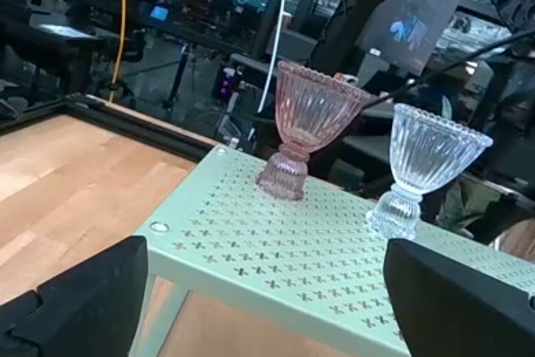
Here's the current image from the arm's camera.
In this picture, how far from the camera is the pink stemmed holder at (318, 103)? 29.4 centimeters
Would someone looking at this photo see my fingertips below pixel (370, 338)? no
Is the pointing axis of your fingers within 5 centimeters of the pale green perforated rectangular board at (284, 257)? no
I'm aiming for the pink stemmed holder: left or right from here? right
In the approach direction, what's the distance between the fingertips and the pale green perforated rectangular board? 11.5 centimeters
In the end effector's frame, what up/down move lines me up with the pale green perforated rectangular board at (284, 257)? down 6.6 centimeters
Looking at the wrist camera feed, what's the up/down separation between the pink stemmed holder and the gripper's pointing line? up 0.2 centimeters
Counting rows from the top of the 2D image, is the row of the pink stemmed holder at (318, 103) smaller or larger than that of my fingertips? smaller
